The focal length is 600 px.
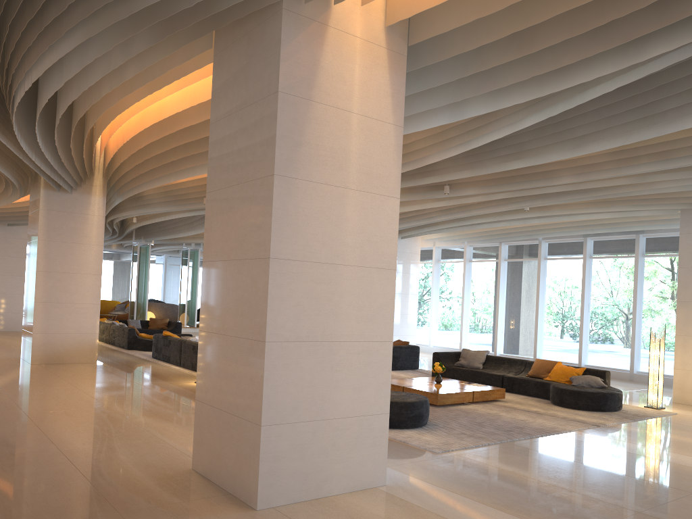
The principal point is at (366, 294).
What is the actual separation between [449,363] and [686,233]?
5144mm

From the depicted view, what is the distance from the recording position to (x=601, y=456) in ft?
21.8

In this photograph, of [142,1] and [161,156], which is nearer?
[142,1]

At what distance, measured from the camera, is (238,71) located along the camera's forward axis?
5030 mm

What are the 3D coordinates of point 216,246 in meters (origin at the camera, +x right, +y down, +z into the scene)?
(-1.31, -0.41, 5.22)

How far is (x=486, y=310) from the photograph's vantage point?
18136 millimetres

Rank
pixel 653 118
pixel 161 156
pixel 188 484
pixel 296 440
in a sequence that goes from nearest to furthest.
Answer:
pixel 296 440 → pixel 188 484 → pixel 653 118 → pixel 161 156

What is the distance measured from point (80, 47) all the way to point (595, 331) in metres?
13.3

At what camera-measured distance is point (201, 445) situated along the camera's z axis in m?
5.28

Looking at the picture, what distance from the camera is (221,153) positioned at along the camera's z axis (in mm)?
5232

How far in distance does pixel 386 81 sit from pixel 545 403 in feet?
22.3

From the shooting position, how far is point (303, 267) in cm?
465

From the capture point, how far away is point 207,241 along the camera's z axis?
17.6 ft

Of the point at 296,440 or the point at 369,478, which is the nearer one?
the point at 296,440

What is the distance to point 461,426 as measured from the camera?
7832mm

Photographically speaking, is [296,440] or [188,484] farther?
[188,484]

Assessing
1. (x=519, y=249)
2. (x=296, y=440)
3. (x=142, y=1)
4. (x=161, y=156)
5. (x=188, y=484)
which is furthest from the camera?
(x=519, y=249)

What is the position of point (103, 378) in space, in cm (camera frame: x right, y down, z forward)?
(-467, 149, 1065)

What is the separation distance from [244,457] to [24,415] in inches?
165

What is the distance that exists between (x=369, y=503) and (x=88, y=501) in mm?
2109

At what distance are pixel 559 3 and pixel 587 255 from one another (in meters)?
11.8

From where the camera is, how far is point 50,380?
1005 cm

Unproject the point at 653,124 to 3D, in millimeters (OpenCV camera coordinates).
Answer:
(3020, -1783, 6305)
